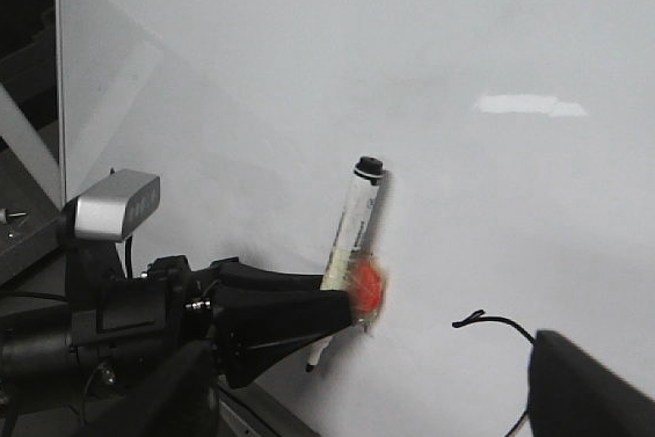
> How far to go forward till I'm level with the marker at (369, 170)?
Around 19.0 cm.
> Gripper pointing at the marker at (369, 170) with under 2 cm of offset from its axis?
Yes.
